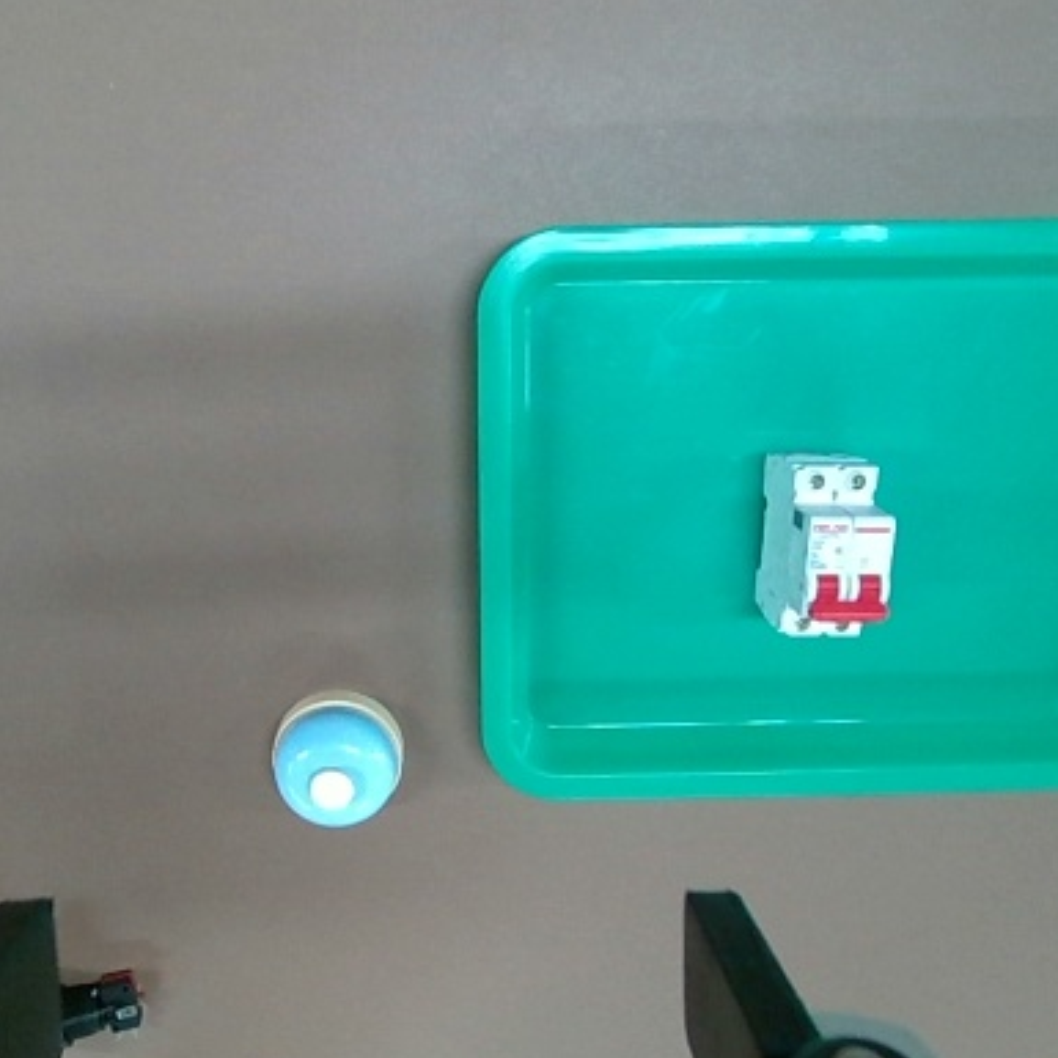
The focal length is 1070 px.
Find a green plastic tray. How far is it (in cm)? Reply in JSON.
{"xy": [1034, 377], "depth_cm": 48.1}
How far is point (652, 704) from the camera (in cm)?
52.3
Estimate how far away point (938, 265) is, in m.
0.458
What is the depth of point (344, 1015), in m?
0.571
